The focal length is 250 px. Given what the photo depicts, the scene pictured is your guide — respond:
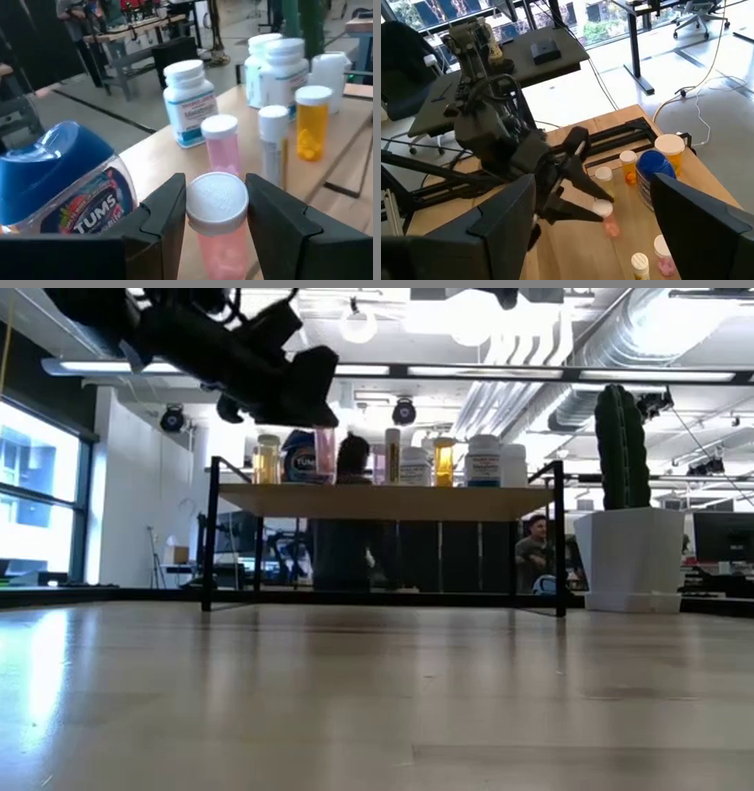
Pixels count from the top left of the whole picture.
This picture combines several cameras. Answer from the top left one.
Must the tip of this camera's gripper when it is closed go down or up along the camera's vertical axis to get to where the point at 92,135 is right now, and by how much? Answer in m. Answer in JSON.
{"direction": "up", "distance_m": 0.023}

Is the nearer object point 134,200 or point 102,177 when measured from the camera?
point 102,177

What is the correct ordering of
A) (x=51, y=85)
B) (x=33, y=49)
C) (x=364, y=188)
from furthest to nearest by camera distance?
1. (x=51, y=85)
2. (x=33, y=49)
3. (x=364, y=188)

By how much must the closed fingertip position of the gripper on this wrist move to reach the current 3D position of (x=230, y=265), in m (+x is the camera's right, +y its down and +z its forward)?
(0.006, 0.040, 0.009)

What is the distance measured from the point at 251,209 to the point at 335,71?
223 mm

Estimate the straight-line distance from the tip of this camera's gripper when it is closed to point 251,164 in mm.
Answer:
127

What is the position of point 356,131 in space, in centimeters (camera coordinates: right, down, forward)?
(16.7, -0.9, 23.9)

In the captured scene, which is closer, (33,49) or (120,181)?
(120,181)

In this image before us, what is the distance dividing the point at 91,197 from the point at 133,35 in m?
3.31

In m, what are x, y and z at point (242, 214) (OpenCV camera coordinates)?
(0.021, 0.027, 0.092)

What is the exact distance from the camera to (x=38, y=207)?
0.395 ft

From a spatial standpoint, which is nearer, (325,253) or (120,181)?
(325,253)

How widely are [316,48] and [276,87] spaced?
250 mm

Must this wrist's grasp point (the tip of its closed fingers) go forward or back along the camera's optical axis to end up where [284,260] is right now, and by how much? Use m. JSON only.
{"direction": "back", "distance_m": 0.041}

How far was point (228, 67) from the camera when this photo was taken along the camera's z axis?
3751 mm

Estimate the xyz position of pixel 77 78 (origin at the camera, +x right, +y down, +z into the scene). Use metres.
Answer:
(-1.809, -1.026, 4.246)

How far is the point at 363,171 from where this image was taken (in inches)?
15.23

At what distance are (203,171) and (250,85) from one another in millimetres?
138

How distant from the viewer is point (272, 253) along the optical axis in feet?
0.25

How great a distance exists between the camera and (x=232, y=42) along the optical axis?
4900 mm

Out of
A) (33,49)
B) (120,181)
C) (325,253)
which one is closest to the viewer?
(325,253)

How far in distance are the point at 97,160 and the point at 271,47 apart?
20.2 centimetres

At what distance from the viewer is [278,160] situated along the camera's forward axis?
164mm

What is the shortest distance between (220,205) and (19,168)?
3.66 inches

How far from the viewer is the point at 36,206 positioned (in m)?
0.12

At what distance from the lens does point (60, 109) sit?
360.1 centimetres

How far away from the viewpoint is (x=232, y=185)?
101mm
